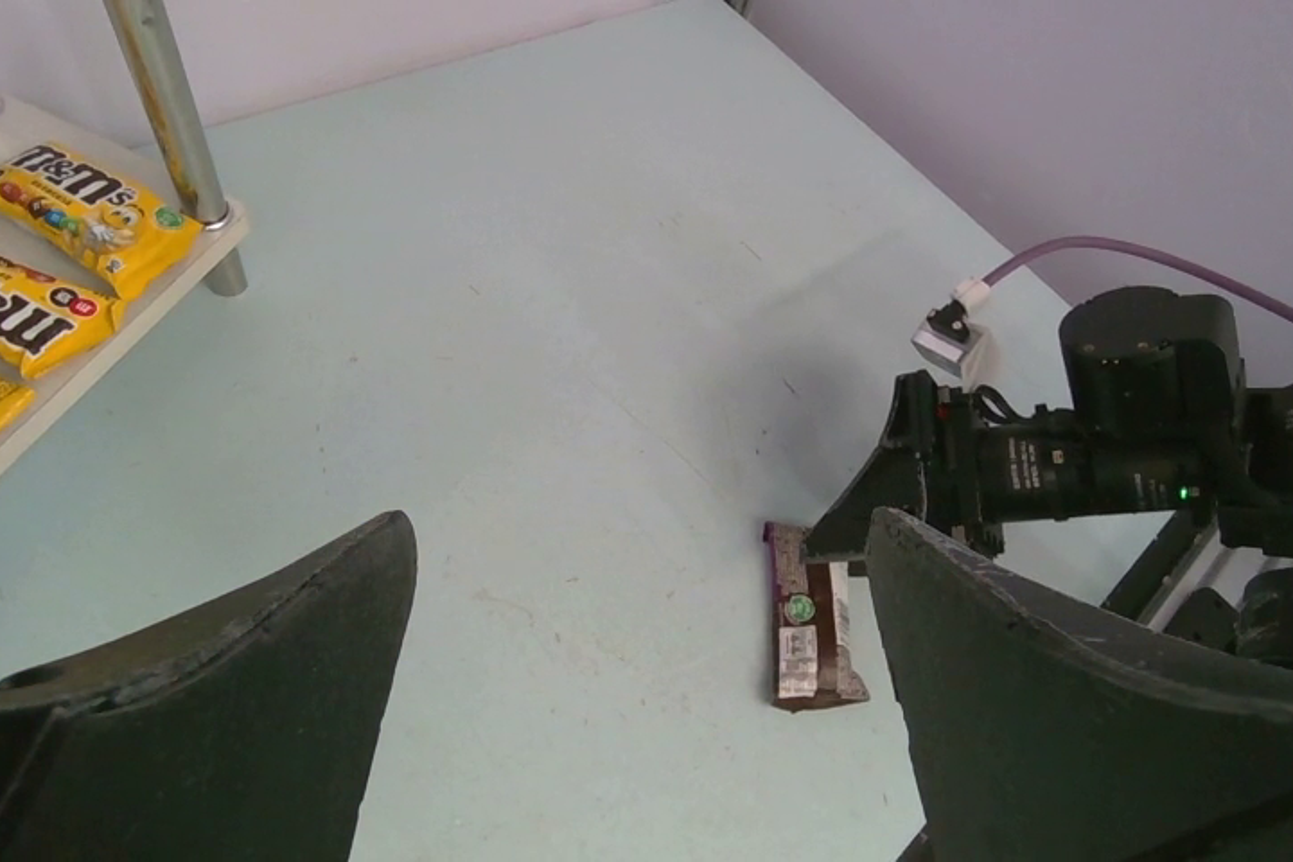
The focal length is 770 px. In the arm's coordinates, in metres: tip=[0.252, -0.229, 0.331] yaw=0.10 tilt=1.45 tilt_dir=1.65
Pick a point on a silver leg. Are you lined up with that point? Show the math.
Silver leg: at (144, 58)
Where the gripper would land if lowered vertically: (514, 782)
Gap right in the image ~ -0.224 m
Gap up in the image ~ 0.295 m
Image right, in the arm's axes = (cos(yaw), sin(yaw)) = (cos(0.10), sin(0.10)) = (0.995, 0.100)
Image up, in the arm's axes = (-sin(yaw), cos(yaw)) = (-0.100, 0.995)
Move = gap right * image right + gap up * image up = -0.224 * (0.995, 0.100) + 0.295 * (-0.100, 0.995) = (-0.252, 0.271) m
Target = tip + move = (0.252, -0.229) + (-0.252, 0.271) = (0.000, 0.042) m
Length of the move = sqrt((-0.252)**2 + 0.271**2) = 0.370 m
Lined up (within 0.02 m)? 0.370 >= 0.02, so no
